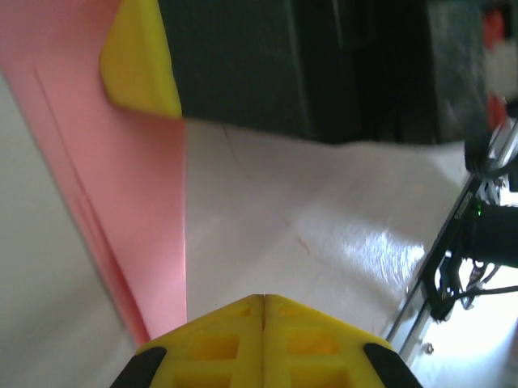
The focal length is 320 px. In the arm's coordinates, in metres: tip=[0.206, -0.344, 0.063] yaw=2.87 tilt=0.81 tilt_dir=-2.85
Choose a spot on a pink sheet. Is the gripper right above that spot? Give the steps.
Pink sheet: pixel (116, 161)
Going straight down, the gripper lands at: (187, 276)
Error right in the image ≈ -0.026 m
Error up in the image ≈ 0.046 m
Image right, in the arm's axes = (cos(yaw), sin(yaw)) = (cos(2.87), sin(2.87)) = (-0.963, 0.268)
Image up, in the arm's axes = (-sin(yaw), cos(yaw)) = (-0.268, -0.963)
Move = error right * image right + error up * image up = -0.026 * (-0.963, 0.268) + 0.046 * (-0.268, -0.963) = (0.013, -0.051) m
Target = tip + move = (0.206, -0.344) + (0.013, -0.051) = (0.219, -0.395) m
Distance to move = sqrt(0.013^2 + (-0.051)^2) = 0.053 m
Lined up (within 0.02 m)? 0.053 >= 0.02, so no
